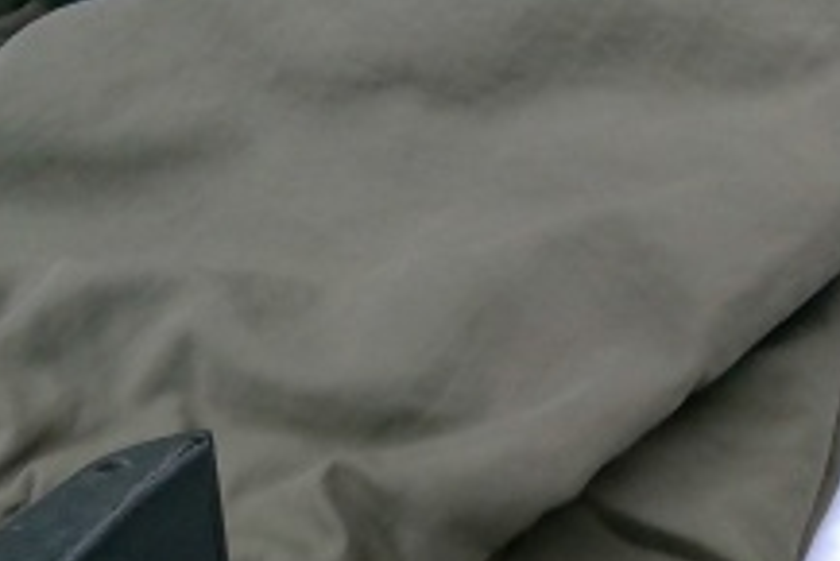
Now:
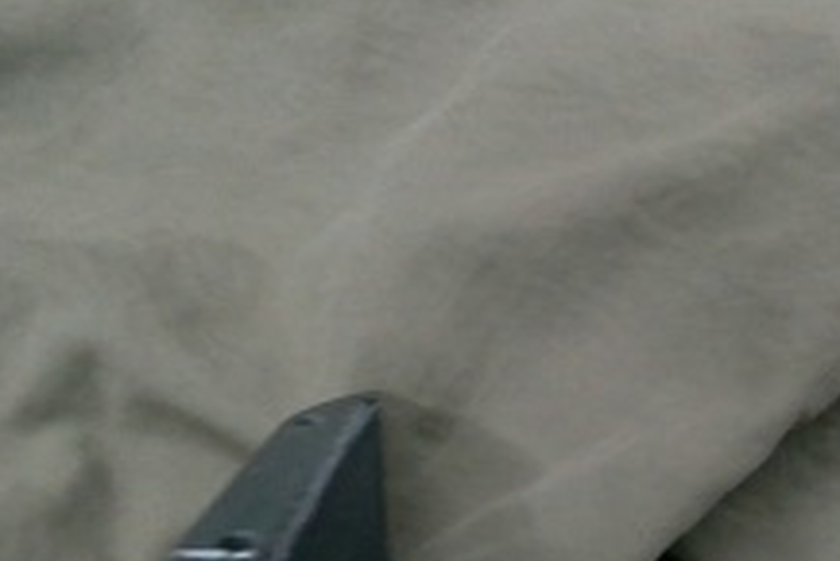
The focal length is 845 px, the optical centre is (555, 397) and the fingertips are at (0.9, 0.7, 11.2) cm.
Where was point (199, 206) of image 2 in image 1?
[277, 259]
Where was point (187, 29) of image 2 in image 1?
[280, 140]
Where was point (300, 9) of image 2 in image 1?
[364, 129]
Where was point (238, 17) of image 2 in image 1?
[318, 133]
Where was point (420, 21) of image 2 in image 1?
[449, 138]
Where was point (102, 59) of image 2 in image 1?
[216, 160]
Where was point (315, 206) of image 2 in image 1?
[366, 262]
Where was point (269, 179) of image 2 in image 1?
[329, 242]
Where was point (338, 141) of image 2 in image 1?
[381, 218]
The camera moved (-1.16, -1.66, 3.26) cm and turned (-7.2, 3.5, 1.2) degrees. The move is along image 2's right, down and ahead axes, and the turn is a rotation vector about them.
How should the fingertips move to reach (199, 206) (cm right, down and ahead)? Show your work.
Match in image 1: (277, 259)
Lens distortion: small
Without the rotation = (277, 259) rotated by (7.2, -3.5, -1.2) degrees = (205, 149)
Disparity in y = 149 - 206 = -57 px
Pixels from centre = 149 - 397 = -248 px
Depth = (focal length * move down - pixels from centre * move ahead) / disparity = (845 * (-1.66) - (-248) * 3.26) / (-57) = (-1402.7 - (-808.48)) / (-57) = -594.22 / (-57) = 10.4 cm
Right of the camera = (x - centre x) * depth / focal length = (199 - 555) * 10.4 / 845 = -4.4 cm
Down from the camera = (y - centre y) * depth / focal length = (206 - 397) * 10.4 / 845 = -2.4 cm
From the fingertips = (right, down, depth) - fingertips = (-4.4, -2.4, 10.4) - (0.9, 0.7, 11.2) = (-5.3, -3.1, -0.8) cm
Between the fingers? no
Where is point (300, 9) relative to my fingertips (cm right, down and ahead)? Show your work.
Match in image 1: (364, 129)
Lens distortion: small, but the parallax is too slight for a reliable depth
Estimated depth ≈ 12.4 cm
Right of the camera = (x - centre x) * depth / focal length = (300 - 555) * 12.4 / 845 = -3.7 cm
Down from the camera = (y - centre y) * depth / focal length = (9 - 397) * 12.4 / 845 = -5.7 cm
From the fingertips = (right, down, depth) - fingertips = (-3.7, -5.7, 12.4) - (0.9, 0.7, 11.2) = (-4.6, -6.4, 1.2) cm
Between the fingers? no
